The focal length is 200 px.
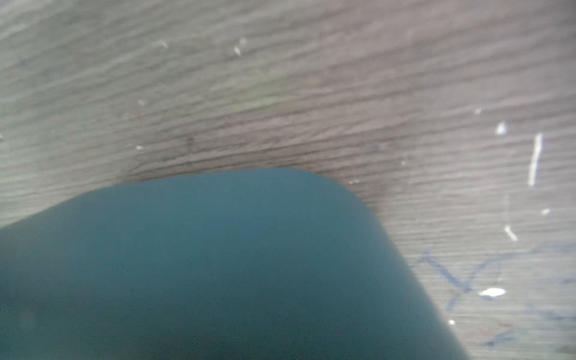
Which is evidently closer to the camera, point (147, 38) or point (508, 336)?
point (147, 38)

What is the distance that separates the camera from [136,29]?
0.212ft

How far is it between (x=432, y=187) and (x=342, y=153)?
3.3cm

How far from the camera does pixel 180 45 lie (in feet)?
0.21

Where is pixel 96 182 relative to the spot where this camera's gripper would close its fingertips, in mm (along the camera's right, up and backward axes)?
(-88, 50, 0)

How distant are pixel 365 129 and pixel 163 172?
0.266 feet

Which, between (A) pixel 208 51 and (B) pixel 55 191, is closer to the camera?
(A) pixel 208 51

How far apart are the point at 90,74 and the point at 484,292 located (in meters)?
0.18

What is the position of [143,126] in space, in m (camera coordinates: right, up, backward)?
(-0.053, 0.020, -0.079)

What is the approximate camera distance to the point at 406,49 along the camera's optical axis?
5.6 cm

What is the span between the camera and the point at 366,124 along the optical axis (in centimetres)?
6.5

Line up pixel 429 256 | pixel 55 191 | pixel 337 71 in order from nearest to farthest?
1. pixel 337 71
2. pixel 429 256
3. pixel 55 191

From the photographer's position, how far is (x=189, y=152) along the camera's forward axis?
8.0cm

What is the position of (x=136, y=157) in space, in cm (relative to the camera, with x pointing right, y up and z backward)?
(-6.1, 0.9, -8.6)

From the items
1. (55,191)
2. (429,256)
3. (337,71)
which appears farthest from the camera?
(55,191)

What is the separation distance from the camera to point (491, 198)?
0.07 m

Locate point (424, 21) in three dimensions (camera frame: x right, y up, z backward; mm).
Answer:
(38, 39, -53)

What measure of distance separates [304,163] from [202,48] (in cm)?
4.8

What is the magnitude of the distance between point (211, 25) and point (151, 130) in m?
0.04

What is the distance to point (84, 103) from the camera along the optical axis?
7.9 cm

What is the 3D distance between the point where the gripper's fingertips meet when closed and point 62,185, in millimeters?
120

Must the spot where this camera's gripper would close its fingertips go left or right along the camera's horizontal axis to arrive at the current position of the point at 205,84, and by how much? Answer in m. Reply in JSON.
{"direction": "left", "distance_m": 0.026}

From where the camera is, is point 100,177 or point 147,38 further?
point 100,177

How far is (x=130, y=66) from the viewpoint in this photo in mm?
70

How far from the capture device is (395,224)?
0.08m
